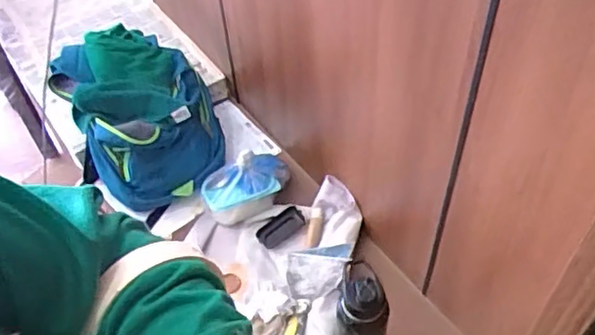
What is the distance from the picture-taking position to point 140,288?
31.6 centimetres

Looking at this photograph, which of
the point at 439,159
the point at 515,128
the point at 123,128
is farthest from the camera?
the point at 123,128

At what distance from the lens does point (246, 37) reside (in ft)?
4.424

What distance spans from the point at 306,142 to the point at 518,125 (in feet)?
2.098

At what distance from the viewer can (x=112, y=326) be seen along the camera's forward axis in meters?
0.308

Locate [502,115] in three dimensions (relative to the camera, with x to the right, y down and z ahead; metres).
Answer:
(0.259, -0.066, 0.752)

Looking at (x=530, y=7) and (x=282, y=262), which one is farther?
(x=282, y=262)

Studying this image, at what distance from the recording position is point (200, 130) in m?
1.269

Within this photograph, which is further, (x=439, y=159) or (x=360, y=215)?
(x=360, y=215)

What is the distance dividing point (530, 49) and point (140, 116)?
0.759 m

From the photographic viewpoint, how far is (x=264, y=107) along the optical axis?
1391mm

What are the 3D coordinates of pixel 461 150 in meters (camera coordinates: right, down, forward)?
(0.232, -0.024, 0.845)

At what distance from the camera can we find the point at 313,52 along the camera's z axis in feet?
3.860

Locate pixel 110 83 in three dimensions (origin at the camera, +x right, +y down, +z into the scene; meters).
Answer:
(-0.360, -0.161, 1.151)

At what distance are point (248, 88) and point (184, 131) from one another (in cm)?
26.0

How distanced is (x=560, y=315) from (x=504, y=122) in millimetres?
509

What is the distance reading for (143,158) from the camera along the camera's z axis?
1200mm

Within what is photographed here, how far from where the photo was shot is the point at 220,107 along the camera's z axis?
4.652 feet

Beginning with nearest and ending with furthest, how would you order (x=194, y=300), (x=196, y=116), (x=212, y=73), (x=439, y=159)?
1. (x=194, y=300)
2. (x=439, y=159)
3. (x=196, y=116)
4. (x=212, y=73)

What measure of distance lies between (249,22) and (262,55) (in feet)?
0.249

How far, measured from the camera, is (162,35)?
4.810 feet

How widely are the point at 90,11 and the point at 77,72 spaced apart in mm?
423
